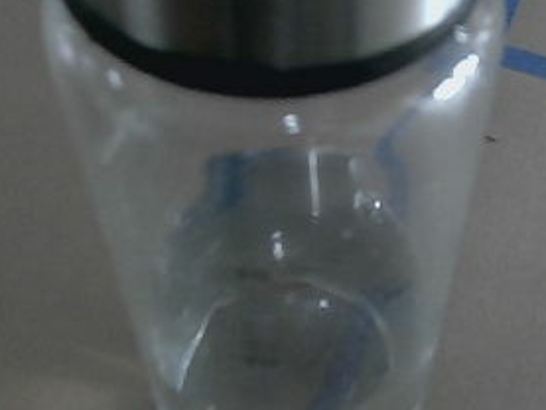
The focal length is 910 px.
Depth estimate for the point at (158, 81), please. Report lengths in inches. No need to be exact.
7in
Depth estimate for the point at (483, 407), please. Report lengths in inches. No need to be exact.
9in
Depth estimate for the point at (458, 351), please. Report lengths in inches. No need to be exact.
10in
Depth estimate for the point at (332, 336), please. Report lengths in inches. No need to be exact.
7in
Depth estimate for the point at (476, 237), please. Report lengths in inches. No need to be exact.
10in
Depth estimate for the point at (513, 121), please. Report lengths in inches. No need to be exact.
11in
